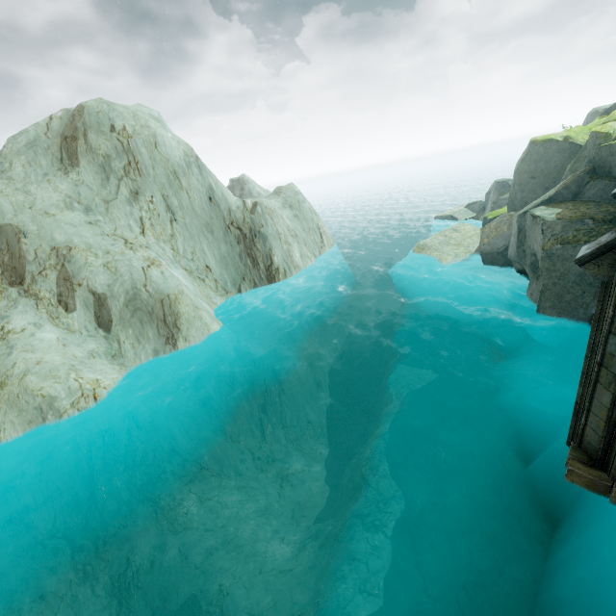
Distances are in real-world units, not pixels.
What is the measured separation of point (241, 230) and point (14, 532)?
19.1 m

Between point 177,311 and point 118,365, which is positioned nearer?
point 118,365

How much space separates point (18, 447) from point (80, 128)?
1764cm

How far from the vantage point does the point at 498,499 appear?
10.4m

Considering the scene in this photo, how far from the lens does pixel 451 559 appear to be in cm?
914

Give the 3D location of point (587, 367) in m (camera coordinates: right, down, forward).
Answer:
(5.92, 1.25, 6.52)

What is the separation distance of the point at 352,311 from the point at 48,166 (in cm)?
2381

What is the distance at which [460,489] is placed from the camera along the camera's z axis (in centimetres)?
1095

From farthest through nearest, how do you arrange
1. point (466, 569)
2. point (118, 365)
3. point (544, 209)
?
point (118, 365), point (544, 209), point (466, 569)

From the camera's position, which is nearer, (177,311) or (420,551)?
(420,551)

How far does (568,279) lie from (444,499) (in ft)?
31.7

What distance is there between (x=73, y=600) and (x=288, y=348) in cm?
1465

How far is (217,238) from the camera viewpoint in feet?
73.3

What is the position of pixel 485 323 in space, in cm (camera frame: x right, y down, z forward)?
(1068, 96, 1853)

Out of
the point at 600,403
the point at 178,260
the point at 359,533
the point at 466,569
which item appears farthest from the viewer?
the point at 178,260

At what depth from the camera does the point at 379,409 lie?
18938 millimetres

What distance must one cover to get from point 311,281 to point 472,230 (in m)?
13.5

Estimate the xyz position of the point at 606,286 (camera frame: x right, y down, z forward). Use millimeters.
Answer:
(5613, -407, 5785)

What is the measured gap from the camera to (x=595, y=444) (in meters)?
6.67

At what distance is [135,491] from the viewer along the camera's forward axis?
12797 millimetres

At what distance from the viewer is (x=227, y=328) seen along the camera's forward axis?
18.6 m

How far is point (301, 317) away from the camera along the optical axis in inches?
959

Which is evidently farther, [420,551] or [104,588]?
[104,588]
